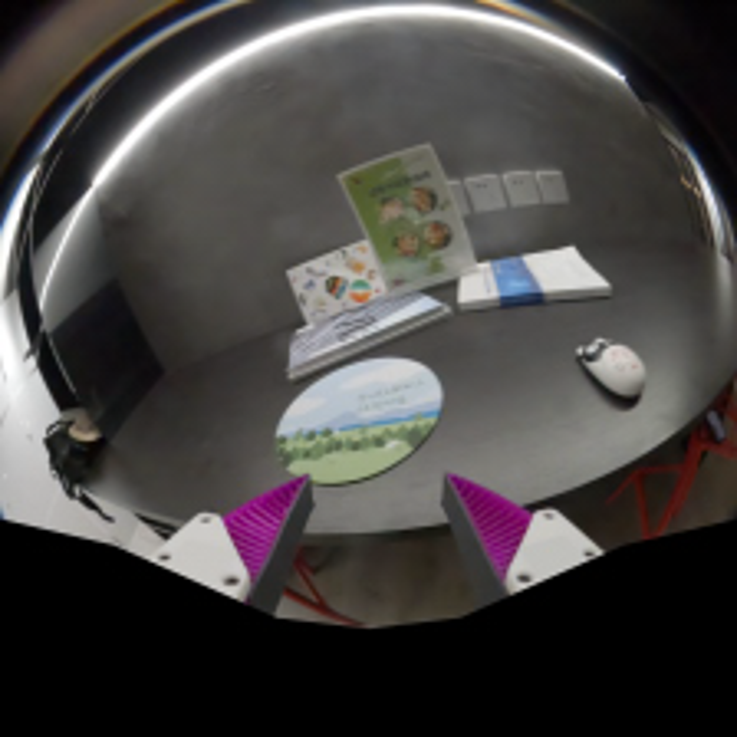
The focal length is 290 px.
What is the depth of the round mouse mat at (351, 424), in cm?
34.8
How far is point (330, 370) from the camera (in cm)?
47.6
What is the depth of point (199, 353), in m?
0.860
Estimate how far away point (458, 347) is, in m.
0.403
